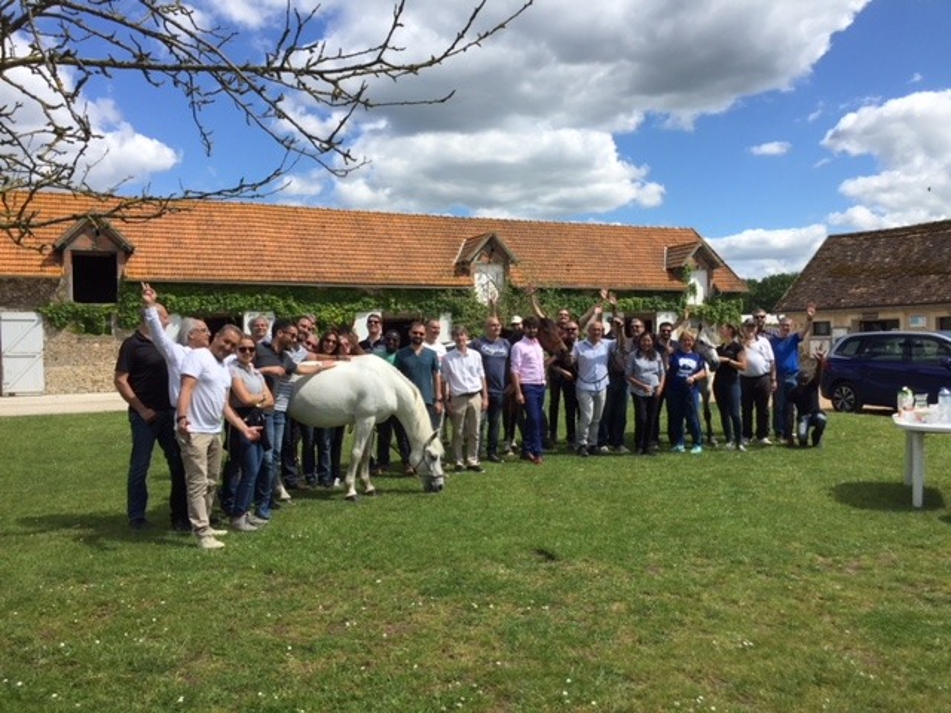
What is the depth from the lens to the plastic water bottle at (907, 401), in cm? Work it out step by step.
Edges: (904, 386), (904, 416)
Real span parallel to the image plane ≈ 31.2 cm
Span in the image = 416 - 386 = 30 px
Focal length ≈ 730 px
Distance from the camera = focal length · real span / span in the image = 730 · 31.2 / 30 = 759.2 cm
